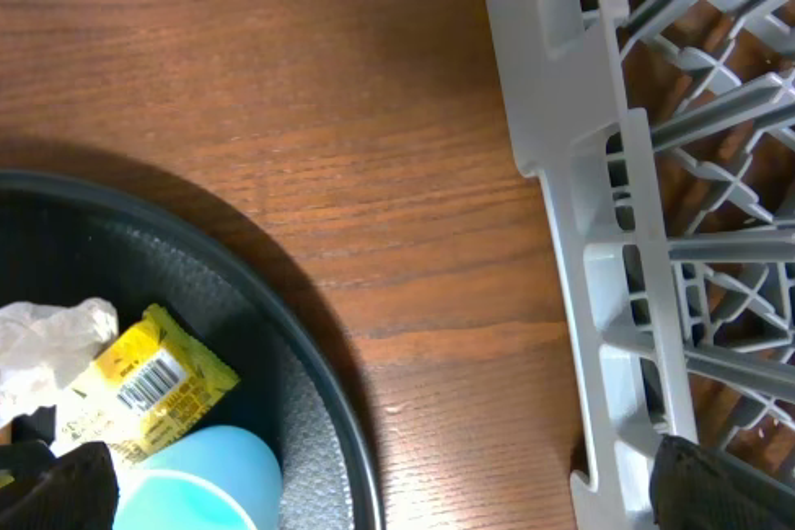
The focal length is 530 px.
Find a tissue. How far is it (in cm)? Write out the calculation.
Location: (41, 341)
Endpoints: (26, 302), (60, 395)
Size in the image = √((60 - 26)² + (395 - 302)²) = 99 px
Actual size ≈ 4.6 cm
Distance from the camera = focal length × actual size / size in the image = 530 × 4.6 / 99 = 24.6 cm
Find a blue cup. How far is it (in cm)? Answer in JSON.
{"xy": [197, 514], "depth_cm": 26.3}
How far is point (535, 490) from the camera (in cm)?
27.5
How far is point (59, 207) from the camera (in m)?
0.255
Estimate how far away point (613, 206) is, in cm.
19.9
